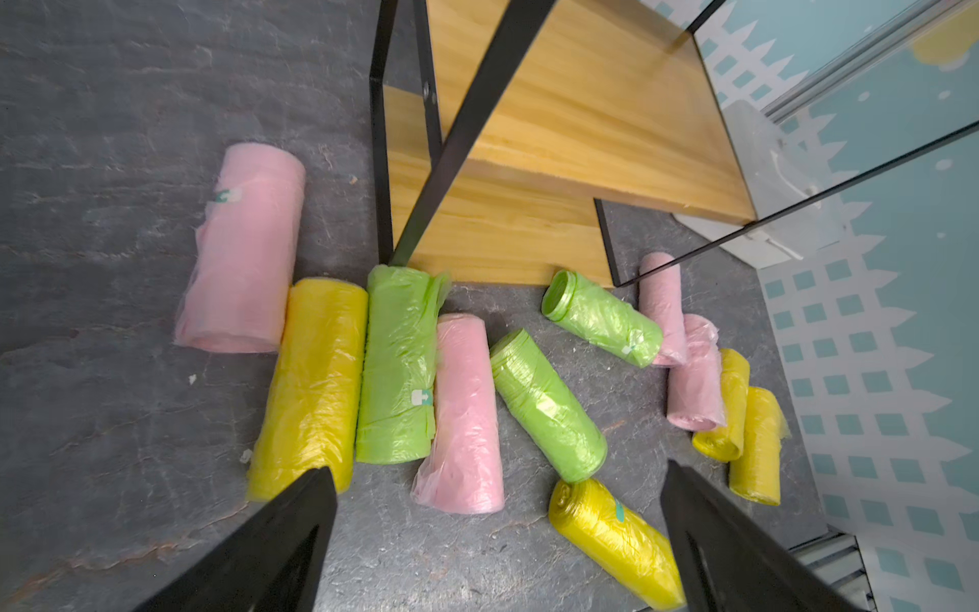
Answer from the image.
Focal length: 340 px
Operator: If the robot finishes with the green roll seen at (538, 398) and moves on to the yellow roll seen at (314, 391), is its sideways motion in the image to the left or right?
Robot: left
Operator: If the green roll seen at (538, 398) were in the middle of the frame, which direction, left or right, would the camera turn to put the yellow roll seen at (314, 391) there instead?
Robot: left
